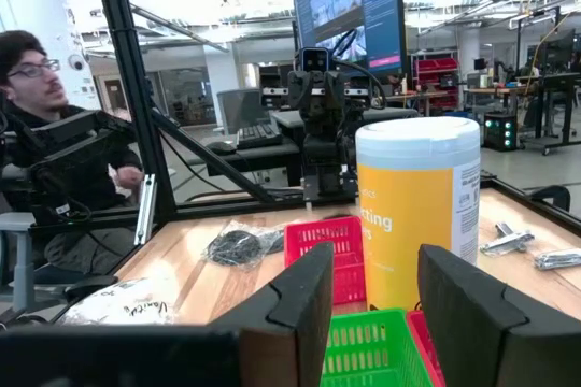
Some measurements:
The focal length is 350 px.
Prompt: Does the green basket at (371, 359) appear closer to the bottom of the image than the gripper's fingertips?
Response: Yes.

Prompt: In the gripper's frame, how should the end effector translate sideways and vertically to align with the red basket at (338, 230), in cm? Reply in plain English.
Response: The sideways and vertical offset from the gripper's axis to the red basket at (338, 230) is 1.8 centimeters to the left and 18.7 centimeters down.

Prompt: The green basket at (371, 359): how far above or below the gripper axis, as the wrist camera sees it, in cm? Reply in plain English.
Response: In the wrist view, the vertical jog that puts the tool tip in line with the green basket at (371, 359) is 19.6 centimeters down.

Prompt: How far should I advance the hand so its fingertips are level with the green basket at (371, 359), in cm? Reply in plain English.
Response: The approach depth from the fingertips to the green basket at (371, 359) is about 14.8 centimeters.

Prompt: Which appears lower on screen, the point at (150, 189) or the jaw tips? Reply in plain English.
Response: In the image, the jaw tips appear lower than the point at (150, 189).

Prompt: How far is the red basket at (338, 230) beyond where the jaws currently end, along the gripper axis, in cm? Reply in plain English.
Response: For the fingertips to be even with the red basket at (338, 230), the arm must advance 39.2 centimeters.

